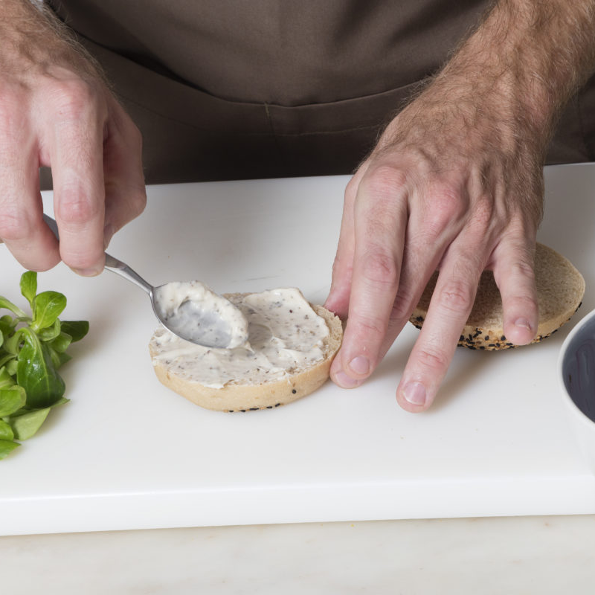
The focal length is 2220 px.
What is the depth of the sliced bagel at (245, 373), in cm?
106.3
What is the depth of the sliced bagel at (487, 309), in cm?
109.9
